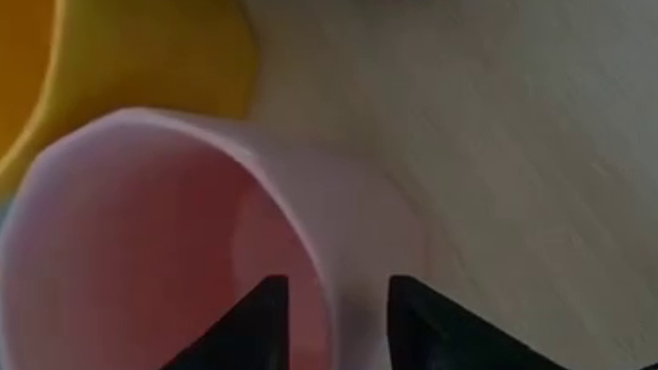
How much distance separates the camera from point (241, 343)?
7.5 centimetres

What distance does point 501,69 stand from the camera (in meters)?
0.18

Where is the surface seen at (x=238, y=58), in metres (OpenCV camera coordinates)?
(-0.030, -0.042, 0.195)

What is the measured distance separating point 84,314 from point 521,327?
4.95 inches

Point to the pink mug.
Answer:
[165, 271]

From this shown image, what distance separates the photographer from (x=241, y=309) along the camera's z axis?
8.7cm

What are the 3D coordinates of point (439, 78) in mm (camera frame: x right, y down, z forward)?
(34, -33, 184)

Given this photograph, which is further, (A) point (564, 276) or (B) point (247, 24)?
(B) point (247, 24)

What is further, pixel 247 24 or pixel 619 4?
pixel 247 24

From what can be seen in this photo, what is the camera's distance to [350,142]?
0.20 m

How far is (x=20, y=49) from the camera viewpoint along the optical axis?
172 mm

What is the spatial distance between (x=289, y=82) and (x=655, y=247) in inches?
4.83

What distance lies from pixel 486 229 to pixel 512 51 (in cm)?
5.3

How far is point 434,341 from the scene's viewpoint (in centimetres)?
8.2

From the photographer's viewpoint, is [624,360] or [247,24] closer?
[624,360]

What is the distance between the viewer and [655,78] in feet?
0.53

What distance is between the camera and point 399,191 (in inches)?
7.40

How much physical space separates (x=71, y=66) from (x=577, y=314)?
151 millimetres
